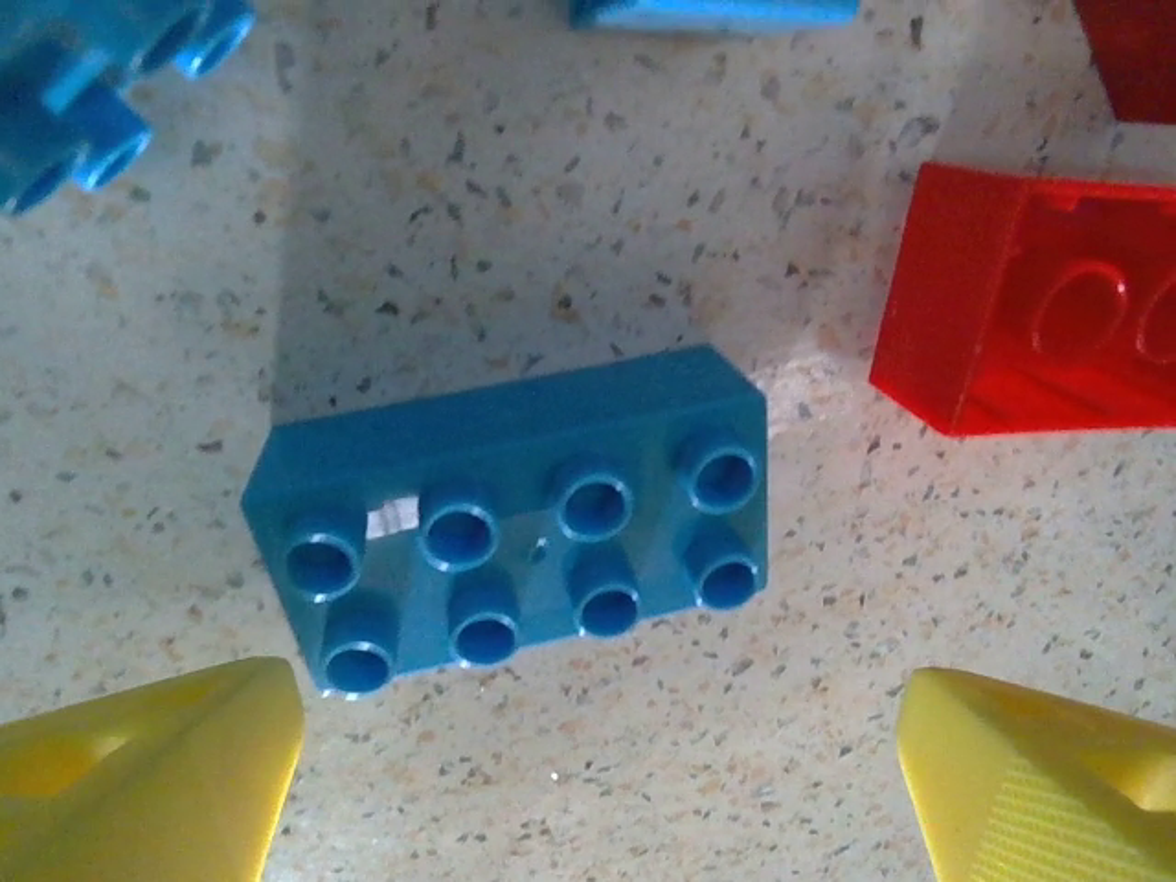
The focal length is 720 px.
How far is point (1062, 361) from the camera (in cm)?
9.0
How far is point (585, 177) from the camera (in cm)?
9.0
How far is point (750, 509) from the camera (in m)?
0.094
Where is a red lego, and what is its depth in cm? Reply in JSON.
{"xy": [1029, 304], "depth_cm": 8.6}
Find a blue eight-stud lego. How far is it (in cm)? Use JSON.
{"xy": [513, 535], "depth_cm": 8.9}
